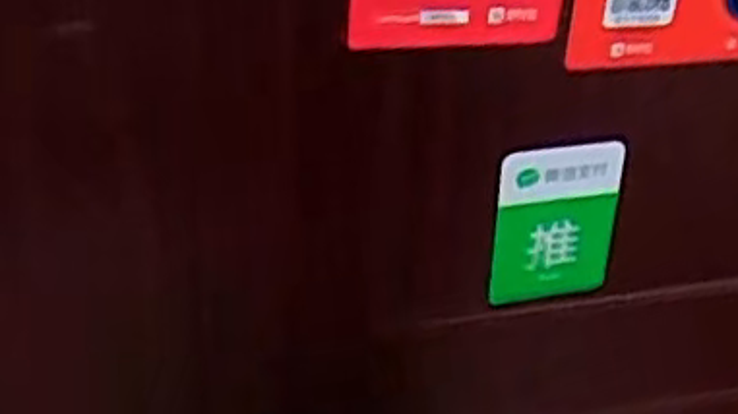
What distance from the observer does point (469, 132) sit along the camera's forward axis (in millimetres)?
683

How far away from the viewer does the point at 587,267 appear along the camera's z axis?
2.410ft

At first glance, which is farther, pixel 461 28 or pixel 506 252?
pixel 506 252

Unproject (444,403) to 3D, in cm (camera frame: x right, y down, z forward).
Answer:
(5.2, 13.6, 78.1)

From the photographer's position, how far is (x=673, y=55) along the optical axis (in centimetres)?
65.8

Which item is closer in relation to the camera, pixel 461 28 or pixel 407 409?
pixel 461 28

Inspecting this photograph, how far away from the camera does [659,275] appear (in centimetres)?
75.7

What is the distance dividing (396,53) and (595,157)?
0.500ft

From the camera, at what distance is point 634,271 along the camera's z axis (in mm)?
749

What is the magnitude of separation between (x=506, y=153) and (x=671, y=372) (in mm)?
243

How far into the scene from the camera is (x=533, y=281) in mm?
728

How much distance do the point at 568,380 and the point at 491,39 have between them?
0.28 m

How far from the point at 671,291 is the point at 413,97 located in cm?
24.2

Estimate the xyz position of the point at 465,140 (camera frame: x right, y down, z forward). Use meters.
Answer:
(0.059, -0.040, 0.691)

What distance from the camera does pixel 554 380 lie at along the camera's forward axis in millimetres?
788

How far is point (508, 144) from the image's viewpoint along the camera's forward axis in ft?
2.24

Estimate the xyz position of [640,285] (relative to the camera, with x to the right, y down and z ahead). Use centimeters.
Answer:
(18.1, 5.2, 75.8)

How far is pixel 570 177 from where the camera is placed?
0.69 m

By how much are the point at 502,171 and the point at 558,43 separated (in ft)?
0.27

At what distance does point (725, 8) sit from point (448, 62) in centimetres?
16.6
